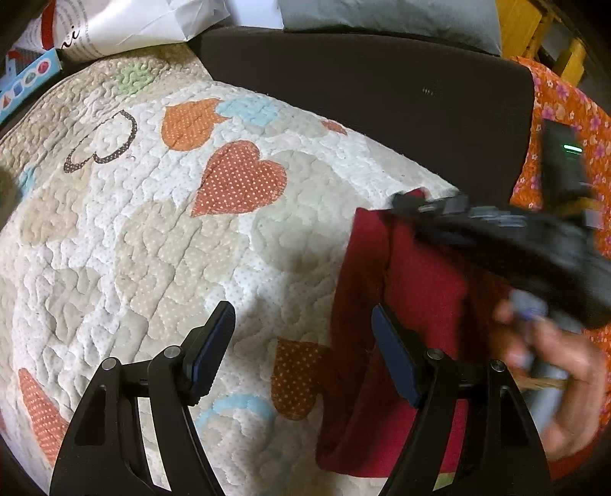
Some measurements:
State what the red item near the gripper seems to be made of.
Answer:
Soft fabric
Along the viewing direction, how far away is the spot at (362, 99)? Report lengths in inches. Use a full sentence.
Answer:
The depth of the spot at (362, 99) is 11.3 inches.
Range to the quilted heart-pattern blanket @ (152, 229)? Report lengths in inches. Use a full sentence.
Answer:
The camera depth at the quilted heart-pattern blanket @ (152, 229) is 6.6 inches.
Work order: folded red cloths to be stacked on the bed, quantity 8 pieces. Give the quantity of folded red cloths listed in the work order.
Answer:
8 pieces
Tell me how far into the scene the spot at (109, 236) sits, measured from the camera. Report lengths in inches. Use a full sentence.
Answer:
Seen from the camera, the spot at (109, 236) lies at a depth of 6.0 inches.
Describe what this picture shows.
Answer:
A dark gripper points toward a quilted, heart-patterned cover on which a piece of red cloth lies, while a hand with another dark device reaches in from the right.
